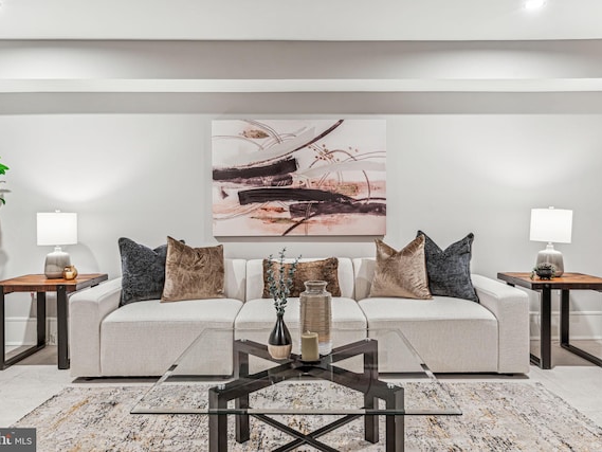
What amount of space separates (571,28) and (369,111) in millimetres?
1563

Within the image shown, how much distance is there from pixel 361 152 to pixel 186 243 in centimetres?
165

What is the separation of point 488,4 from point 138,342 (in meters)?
3.07

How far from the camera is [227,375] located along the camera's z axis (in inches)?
84.0

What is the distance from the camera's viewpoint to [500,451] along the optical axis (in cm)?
231

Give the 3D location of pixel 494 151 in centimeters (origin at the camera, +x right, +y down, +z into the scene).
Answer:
(162, -62, 443)

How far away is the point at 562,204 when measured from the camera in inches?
175

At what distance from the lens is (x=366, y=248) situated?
4437 mm

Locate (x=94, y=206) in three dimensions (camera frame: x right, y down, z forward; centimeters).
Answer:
(-172, -16, 442)

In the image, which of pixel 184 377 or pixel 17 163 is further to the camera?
pixel 17 163

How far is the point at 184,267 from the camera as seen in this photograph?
3.80 meters

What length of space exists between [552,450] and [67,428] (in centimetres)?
226

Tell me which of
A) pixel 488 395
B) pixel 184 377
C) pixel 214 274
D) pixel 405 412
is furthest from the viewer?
pixel 214 274

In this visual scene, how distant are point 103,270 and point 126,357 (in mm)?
1280

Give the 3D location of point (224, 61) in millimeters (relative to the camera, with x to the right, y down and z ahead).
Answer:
(-570, -1229, 3967)

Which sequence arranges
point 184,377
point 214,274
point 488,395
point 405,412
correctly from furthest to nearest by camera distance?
point 214,274, point 488,395, point 184,377, point 405,412

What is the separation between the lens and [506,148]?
14.5ft

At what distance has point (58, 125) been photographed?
4393mm

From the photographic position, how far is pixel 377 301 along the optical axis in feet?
12.3

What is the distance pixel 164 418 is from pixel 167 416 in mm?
19

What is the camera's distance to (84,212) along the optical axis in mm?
4424

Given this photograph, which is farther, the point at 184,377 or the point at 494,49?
the point at 494,49

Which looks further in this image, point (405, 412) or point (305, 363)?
point (305, 363)
